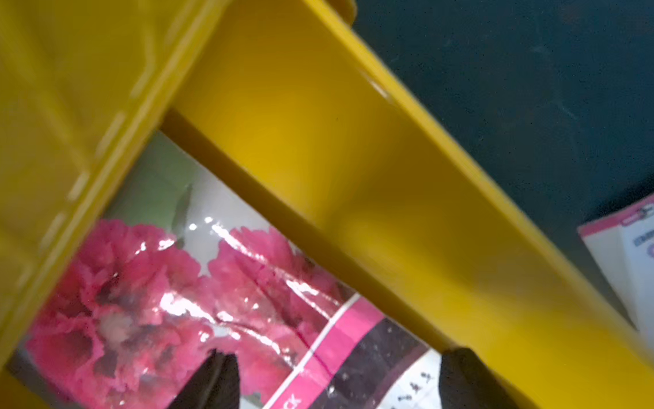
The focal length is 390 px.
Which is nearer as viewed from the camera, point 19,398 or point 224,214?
point 224,214

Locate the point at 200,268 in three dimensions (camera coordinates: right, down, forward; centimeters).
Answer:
(-4.1, 1.8, 12.8)

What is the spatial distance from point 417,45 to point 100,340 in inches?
5.38

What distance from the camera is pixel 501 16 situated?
10.3 centimetres

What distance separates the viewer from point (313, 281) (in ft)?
0.41

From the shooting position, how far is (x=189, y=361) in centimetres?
13.5

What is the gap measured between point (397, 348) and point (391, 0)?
0.10 meters

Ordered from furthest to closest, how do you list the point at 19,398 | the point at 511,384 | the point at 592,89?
the point at 19,398 > the point at 511,384 > the point at 592,89

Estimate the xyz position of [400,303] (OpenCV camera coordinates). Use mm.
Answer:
(23, 28, 126)

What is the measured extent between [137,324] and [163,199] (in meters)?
0.04

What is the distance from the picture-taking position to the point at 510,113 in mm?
109

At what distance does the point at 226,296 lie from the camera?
0.13 meters

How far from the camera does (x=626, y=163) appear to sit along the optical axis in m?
0.11

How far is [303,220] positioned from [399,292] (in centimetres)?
3.7

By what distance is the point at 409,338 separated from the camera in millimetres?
126

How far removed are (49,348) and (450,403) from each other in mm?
133

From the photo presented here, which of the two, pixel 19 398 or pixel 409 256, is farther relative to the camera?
pixel 19 398

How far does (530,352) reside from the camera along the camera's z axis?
0.400 ft

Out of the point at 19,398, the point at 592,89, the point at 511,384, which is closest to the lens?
the point at 592,89

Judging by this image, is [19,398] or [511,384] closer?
[511,384]

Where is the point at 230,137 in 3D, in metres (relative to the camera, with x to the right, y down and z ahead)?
(-0.030, -0.020, 0.119)

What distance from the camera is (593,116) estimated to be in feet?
0.35

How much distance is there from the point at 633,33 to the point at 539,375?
95 millimetres
